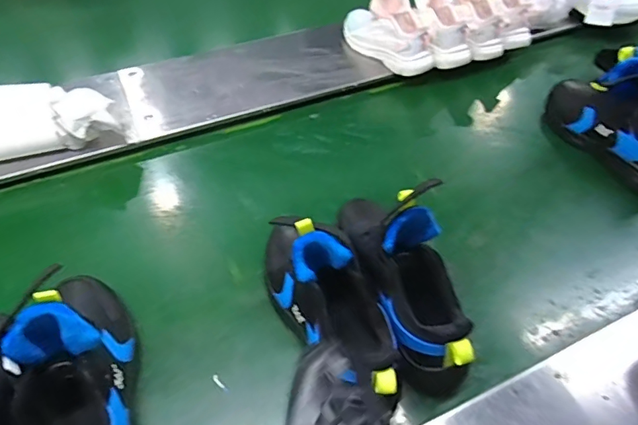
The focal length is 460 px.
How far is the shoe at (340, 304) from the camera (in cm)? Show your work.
Opposite edges: (297, 217), (390, 414)
True span parallel to the image plane ~ 24.1 cm
Span in pixels = sqrt((390 - 297)**2 + (414 - 217)**2) = 218 px
Depth = focal length * true span / span in pixels = 460 * 24.1 / 218 = 50.9 cm
